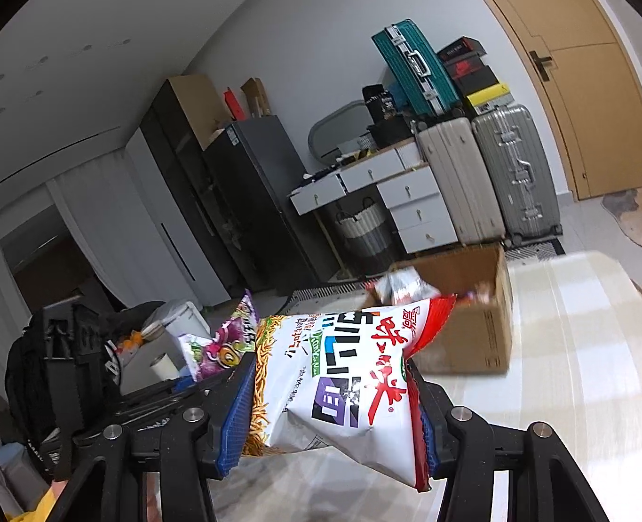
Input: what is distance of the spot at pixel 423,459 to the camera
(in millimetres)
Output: 74 mm
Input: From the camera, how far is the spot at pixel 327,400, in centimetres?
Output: 9.0 cm
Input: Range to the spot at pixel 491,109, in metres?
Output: 1.327 m
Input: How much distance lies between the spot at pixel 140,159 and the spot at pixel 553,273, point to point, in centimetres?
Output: 397.5 cm
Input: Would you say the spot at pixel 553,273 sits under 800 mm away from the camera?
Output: Yes
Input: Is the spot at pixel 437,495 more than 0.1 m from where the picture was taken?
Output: Yes
